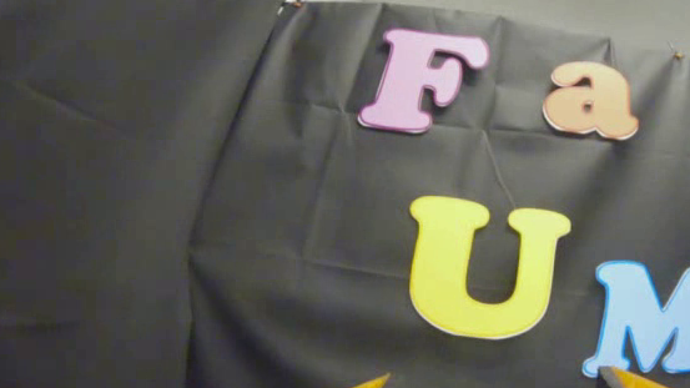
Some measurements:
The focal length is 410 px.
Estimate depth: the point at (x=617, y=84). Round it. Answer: Maybe 33 inches.
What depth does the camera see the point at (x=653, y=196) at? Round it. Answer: Maybe 29 inches.
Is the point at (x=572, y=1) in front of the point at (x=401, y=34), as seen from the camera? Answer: no
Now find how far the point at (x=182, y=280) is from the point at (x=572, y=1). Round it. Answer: It comes to 100 inches.
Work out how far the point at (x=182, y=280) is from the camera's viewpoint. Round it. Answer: 34 inches or so.
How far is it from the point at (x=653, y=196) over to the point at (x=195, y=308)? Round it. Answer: Somewhere around 44 inches.
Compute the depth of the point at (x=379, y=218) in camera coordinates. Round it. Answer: About 35 inches from the camera.
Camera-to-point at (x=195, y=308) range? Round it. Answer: About 34 inches.
